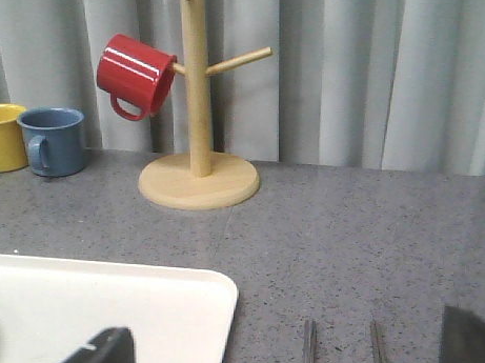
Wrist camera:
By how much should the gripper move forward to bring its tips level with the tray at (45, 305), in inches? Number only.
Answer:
11.3
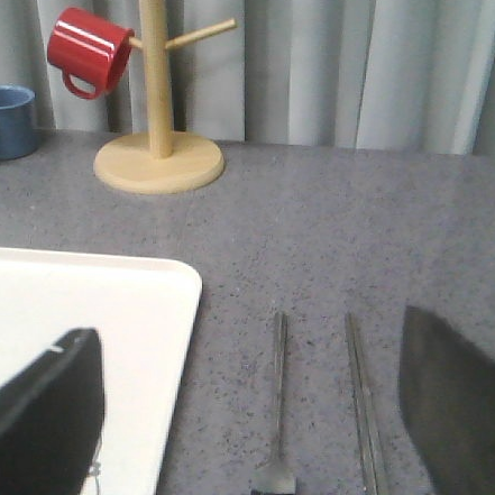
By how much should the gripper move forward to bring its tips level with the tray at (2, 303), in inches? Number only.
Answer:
11.0
